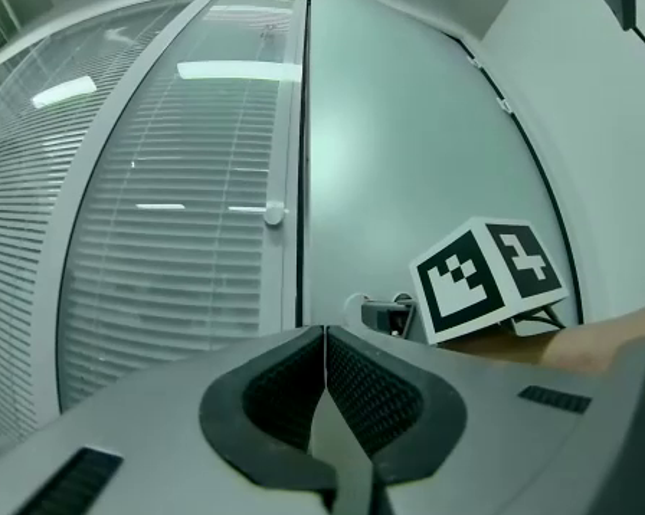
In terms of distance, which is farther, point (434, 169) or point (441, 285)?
point (434, 169)

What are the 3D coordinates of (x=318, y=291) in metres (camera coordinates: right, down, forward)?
(-0.006, 0.053, 0.342)

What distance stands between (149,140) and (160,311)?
13.36 inches

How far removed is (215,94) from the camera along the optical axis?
37.6cm

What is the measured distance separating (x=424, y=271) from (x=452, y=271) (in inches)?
1.02

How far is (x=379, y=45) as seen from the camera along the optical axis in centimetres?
51.7

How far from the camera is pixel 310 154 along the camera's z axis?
384 mm

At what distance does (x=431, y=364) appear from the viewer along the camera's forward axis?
0.236ft

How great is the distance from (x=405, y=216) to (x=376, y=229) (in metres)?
0.069

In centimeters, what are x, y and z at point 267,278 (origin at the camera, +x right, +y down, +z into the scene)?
(-8.3, 3.2, 32.5)

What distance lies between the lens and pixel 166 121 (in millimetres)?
346

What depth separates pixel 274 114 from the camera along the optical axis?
1.264 ft

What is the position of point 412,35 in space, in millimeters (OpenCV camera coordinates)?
(387, -915, 585)

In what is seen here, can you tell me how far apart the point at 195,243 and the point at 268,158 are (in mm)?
197

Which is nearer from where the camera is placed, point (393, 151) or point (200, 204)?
point (200, 204)

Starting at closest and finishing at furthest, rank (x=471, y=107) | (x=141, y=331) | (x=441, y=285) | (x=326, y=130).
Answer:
1. (x=441, y=285)
2. (x=141, y=331)
3. (x=326, y=130)
4. (x=471, y=107)

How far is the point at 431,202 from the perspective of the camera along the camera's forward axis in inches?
16.19

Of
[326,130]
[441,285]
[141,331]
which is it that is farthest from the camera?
[326,130]

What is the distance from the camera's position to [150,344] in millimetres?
282

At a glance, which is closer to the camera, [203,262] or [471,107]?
[203,262]

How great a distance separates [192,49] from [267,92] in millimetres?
331

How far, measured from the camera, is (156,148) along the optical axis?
333 millimetres

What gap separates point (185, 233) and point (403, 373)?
1.192ft
